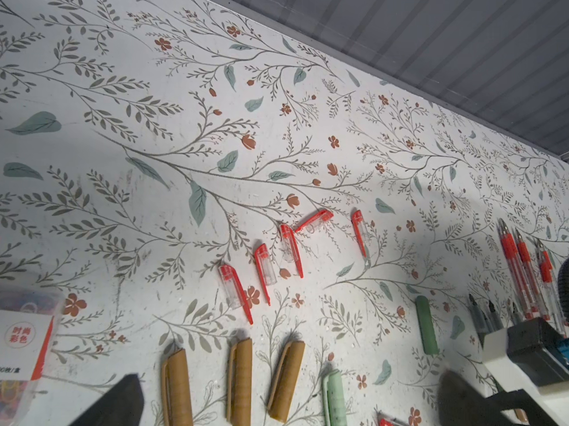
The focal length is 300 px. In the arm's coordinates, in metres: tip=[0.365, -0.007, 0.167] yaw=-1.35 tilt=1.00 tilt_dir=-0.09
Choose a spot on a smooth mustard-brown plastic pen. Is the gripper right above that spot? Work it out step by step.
Smooth mustard-brown plastic pen: at (174, 369)
Spot straight below the gripper: (196, 382)
Offset right in the image ≈ -0.018 m
Offset up in the image ≈ 0.007 m
Image right, in the arm's axes = (cos(yaw), sin(yaw)) = (cos(-1.35), sin(-1.35)) = (0.219, -0.976)
Image up, in the arm's axes = (-sin(yaw), cos(yaw)) = (0.976, 0.219)
Move = offset right × image right + offset up × image up = -0.018 × (0.219, -0.976) + 0.007 × (0.976, 0.219) = (0.003, 0.019) m
Target = tip + move = (0.365, -0.007) + (0.003, 0.019) = (0.368, 0.012) m
Length of the move = √(0.003² + 0.019²) = 0.019 m
Lined up (within 0.02 m)? 0.019 < 0.02, so yes
